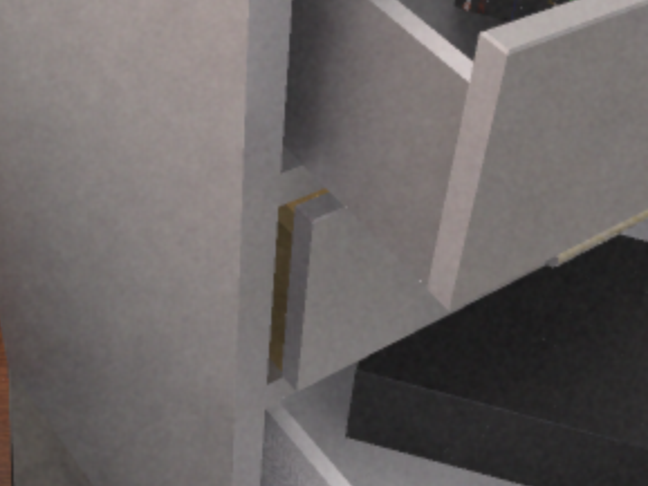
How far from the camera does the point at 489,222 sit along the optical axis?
0.368m

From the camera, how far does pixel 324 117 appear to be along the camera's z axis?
0.414 metres

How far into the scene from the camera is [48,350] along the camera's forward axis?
0.751 m

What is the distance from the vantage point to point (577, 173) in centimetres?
38.3

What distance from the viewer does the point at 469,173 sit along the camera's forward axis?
1.148 ft

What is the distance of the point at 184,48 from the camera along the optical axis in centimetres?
42.3

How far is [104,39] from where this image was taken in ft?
1.581

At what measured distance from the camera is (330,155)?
0.420 metres
